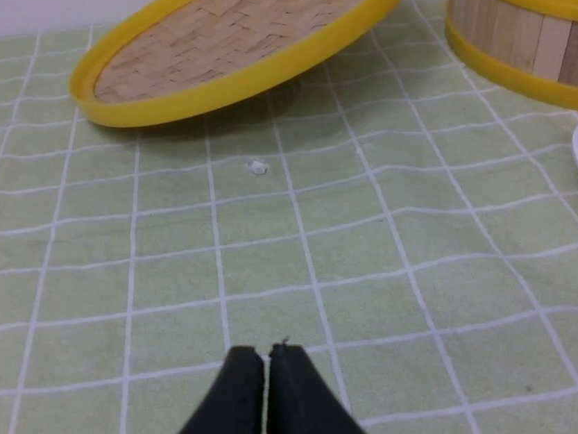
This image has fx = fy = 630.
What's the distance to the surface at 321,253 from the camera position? 33.2 cm
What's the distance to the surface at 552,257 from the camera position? 32.1 cm
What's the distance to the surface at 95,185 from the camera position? 39.2 cm
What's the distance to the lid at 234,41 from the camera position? 49.3 cm
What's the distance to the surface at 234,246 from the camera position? 34.1 cm
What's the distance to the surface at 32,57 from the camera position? 53.7 cm
